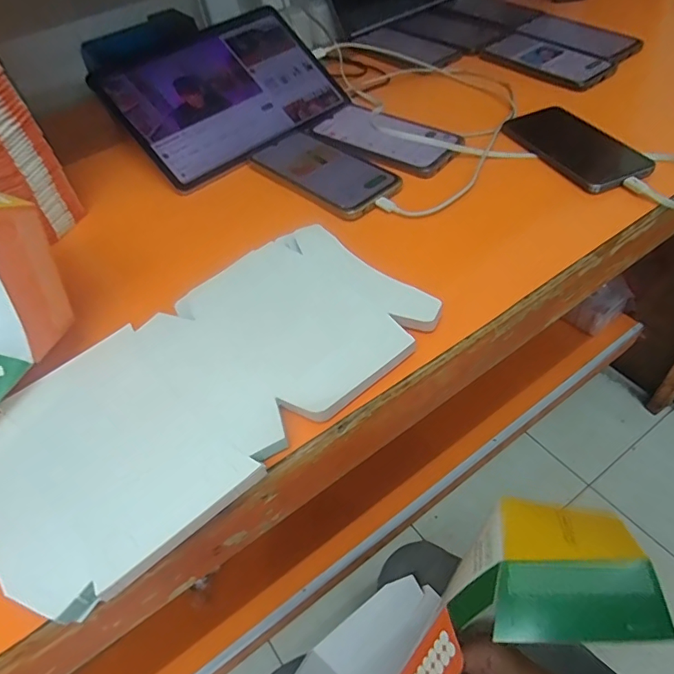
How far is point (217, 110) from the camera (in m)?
0.56
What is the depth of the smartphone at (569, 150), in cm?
52.3
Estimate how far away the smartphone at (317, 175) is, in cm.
52.1
